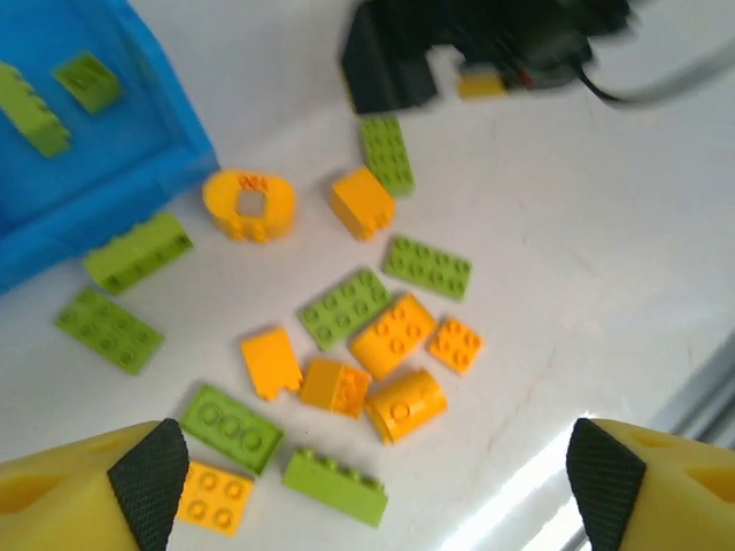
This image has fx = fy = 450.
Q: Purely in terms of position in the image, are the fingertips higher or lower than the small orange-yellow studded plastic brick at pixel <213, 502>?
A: higher
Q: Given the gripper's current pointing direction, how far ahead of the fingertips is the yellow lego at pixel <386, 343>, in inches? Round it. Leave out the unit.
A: 8
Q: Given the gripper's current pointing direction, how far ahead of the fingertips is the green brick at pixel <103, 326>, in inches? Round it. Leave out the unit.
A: 7
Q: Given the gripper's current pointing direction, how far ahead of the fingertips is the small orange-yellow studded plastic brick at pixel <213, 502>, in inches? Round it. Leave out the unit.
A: 4
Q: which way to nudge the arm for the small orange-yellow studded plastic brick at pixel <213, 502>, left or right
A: left
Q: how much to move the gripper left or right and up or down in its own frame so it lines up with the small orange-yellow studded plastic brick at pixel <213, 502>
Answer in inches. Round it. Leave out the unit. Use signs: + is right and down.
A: [-4, 7]
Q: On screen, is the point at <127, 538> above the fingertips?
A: no
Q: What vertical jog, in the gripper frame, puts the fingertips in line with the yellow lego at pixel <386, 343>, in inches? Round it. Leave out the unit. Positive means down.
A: 4
